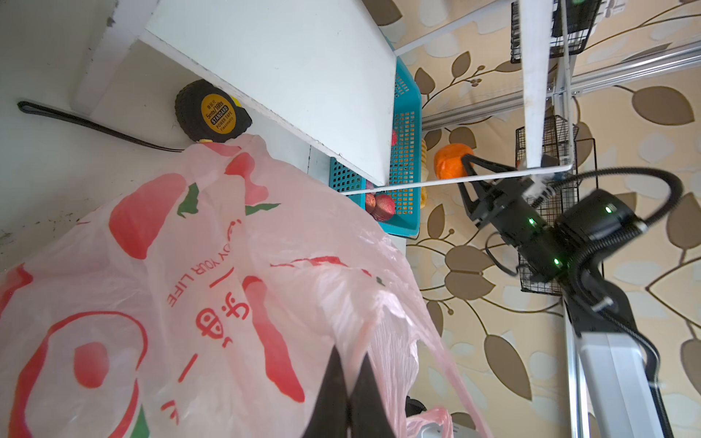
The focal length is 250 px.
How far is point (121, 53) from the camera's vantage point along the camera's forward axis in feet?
0.462

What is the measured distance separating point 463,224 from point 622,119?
1.401 ft

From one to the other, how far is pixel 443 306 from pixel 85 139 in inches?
32.56

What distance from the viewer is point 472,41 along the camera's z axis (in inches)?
22.05

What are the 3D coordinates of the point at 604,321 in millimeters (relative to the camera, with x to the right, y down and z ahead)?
(316, 120, 303)

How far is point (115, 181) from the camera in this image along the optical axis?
23.7cm

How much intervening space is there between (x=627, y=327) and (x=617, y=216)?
0.415 ft

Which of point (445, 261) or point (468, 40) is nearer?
point (468, 40)

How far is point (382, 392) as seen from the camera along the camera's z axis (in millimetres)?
88

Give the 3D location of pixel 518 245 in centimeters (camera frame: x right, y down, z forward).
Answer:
(25.4, 3.7, 36.5)

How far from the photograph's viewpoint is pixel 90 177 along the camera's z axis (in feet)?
0.732

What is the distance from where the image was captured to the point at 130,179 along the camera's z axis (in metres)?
0.246

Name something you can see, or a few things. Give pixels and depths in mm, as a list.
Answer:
- orange fruit (447, 167): 428 mm

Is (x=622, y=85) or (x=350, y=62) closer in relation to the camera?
(x=350, y=62)

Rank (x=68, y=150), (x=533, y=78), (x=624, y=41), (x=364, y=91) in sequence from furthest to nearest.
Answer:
1. (x=624, y=41)
2. (x=364, y=91)
3. (x=68, y=150)
4. (x=533, y=78)

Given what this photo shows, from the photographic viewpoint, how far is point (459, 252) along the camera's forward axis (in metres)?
0.764

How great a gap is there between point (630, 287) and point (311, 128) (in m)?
0.763

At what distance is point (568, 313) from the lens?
33.0 cm
